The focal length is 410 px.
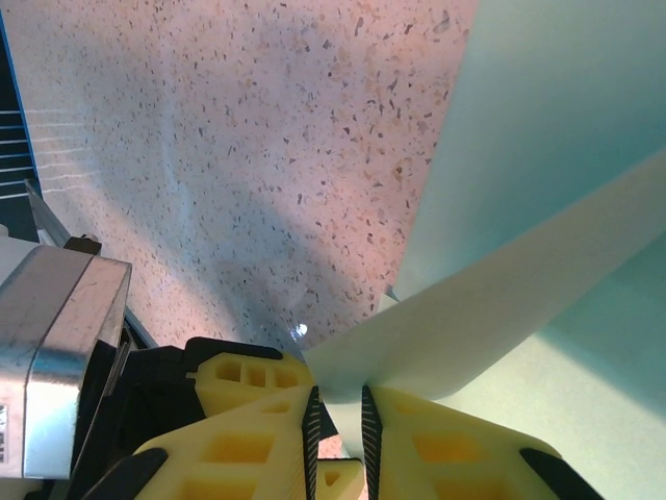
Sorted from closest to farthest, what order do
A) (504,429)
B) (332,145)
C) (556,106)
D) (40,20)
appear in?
(504,429) → (556,106) → (332,145) → (40,20)

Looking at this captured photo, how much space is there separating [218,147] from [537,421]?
0.535ft

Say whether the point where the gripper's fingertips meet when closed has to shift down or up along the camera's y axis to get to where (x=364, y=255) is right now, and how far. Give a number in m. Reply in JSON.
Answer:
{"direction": "up", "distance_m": 0.034}

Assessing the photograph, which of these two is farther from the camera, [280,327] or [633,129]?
[280,327]

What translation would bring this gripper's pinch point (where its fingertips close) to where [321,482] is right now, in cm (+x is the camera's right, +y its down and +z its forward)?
(-0.6, 3.9, 3.8)

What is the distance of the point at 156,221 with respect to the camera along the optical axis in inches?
10.35

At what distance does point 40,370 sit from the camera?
0.079m

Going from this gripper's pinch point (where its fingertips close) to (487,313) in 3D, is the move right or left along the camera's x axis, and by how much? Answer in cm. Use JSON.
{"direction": "right", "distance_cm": 3.3}

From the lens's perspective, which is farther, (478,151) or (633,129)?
(478,151)

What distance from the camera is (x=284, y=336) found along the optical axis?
0.190 metres

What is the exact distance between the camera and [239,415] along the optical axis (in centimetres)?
7.3

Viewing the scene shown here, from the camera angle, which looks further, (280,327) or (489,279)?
(280,327)

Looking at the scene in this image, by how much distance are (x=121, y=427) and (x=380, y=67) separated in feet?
0.451

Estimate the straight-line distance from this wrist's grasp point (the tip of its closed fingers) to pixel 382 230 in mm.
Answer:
58

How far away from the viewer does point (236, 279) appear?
0.208 metres

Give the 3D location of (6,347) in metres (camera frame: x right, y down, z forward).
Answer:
(-0.063, 0.018, 0.078)

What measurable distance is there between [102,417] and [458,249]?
0.124 m

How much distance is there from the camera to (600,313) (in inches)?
3.62

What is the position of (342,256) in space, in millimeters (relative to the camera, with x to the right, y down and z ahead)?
(3, 1, 148)

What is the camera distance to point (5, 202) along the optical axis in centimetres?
53.9

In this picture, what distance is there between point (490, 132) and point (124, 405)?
5.53 inches

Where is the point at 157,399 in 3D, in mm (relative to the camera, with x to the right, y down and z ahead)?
(-64, 52, 146)

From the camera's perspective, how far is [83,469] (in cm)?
11.8

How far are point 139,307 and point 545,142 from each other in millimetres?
332

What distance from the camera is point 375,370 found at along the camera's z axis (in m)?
0.094

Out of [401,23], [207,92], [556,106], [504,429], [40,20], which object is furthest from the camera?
[40,20]

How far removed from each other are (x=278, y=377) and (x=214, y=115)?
0.385 ft
